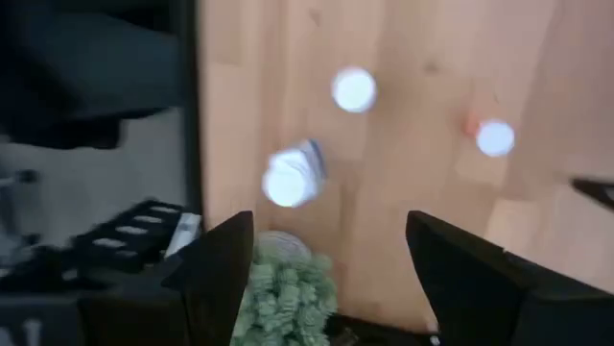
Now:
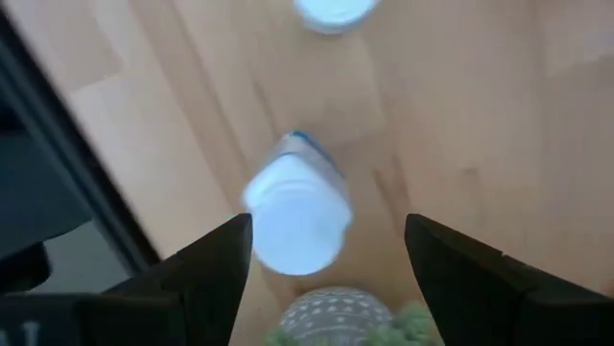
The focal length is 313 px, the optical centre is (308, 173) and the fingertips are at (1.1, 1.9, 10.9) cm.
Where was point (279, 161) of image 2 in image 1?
[295, 152]
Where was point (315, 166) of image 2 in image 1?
[312, 165]
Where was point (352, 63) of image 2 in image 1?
[355, 125]
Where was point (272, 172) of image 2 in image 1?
[290, 154]
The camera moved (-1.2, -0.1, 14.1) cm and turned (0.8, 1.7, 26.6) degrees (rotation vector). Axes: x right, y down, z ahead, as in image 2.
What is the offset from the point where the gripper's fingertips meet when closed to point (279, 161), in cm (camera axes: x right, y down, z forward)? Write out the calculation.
Match in image 1: (295, 152)
Lens distortion: small
Corrected for the turn = (295, 152) rotated by (-0.8, -1.7, -26.6) degrees = (279, 166)
Shift in y = 166 − 161 = 5 px, too small to triangulate
Depth by eye ≈ 12.5 cm
Right of the camera = (x − centre x) × depth / focal length = (279 − 308) × 12.5 / 313 = -1.2 cm
Down from the camera = (y − centre y) × depth / focal length = (161 − 173) × 12.5 / 313 = -0.5 cm
Offset = (right, down, depth) − fingertips = (-1.2, -0.5, 12.5) − (1.1, 1.9, 10.9) = (-2.3, -2.4, 1.6) cm
Is that point where the fingertips would close? no
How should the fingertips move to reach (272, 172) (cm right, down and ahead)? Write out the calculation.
Match in image 1: (290, 154)
Lens distortion: small
Corrected for the turn = (290, 154) rotated by (-0.8, -1.7, -26.6) degrees = (275, 170)
Shift in x = 275 − 272 = 3 px, too small to triangulate
Depth by eye ≈ 12.3 cm
Right of the camera = (x − centre x) × depth / focal length = (272 − 308) × 12.3 / 313 = -1.4 cm
Down from the camera = (y − centre y) × depth / focal length = (172 − 173) × 12.3 / 313 = 0.0 cm
Offset = (right, down, depth) − fingertips = (-1.4, 0.0, 12.3) − (1.1, 1.9, 10.9) = (-2.5, -1.9, 1.4) cm
Is that point where the fingertips would close? no
